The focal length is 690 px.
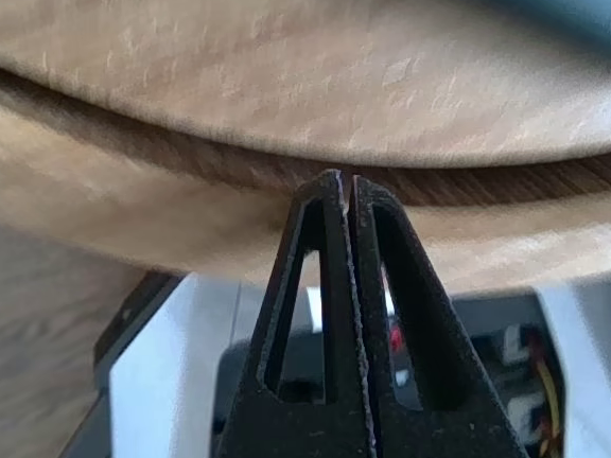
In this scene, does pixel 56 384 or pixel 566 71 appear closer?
pixel 566 71

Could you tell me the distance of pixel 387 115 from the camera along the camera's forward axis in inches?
4.82

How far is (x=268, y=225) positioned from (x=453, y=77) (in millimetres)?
42

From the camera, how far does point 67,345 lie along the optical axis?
0.786m

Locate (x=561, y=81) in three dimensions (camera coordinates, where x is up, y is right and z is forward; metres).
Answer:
(0.027, 0.046, 0.125)

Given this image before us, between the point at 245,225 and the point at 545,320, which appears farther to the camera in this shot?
the point at 545,320

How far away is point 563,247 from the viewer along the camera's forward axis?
0.438 ft

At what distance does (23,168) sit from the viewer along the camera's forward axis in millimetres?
111

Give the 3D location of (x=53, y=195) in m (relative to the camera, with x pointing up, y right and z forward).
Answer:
(0.006, -0.042, 0.115)

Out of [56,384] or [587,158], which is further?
[56,384]

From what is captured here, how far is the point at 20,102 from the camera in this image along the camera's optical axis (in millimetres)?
108

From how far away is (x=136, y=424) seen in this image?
0.559 m

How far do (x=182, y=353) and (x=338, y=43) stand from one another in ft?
1.473

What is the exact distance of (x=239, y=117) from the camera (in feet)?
0.384

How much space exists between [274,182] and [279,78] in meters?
0.019

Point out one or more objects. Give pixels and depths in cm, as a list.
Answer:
- dark groove (563, 173): 13.7 cm

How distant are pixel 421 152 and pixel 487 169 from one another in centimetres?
1.7

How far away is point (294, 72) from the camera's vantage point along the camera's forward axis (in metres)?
0.116
